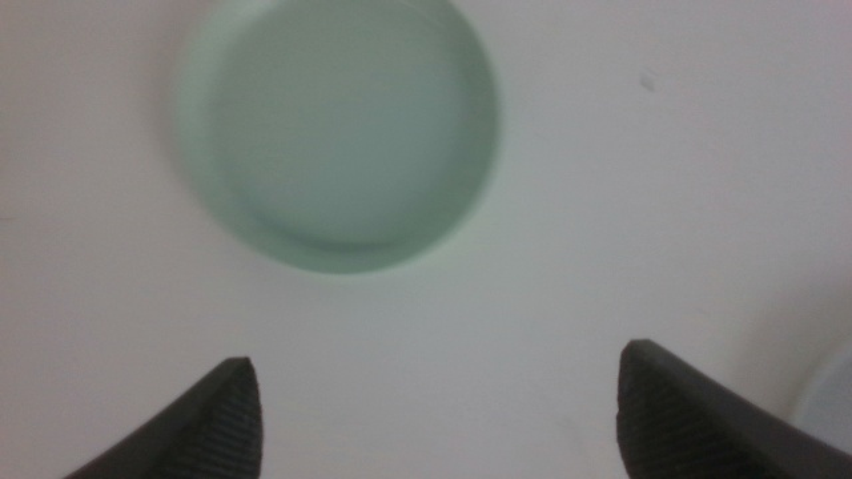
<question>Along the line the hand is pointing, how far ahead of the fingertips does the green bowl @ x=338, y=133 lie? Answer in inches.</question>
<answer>Approx. 10.3 in</answer>
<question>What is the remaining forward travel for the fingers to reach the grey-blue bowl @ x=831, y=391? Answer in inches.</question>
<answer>Approx. 7.1 in</answer>
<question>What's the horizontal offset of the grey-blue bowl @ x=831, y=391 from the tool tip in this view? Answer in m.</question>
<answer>Right by 0.220 m</answer>
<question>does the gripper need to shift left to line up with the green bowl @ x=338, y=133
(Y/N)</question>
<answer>Y</answer>
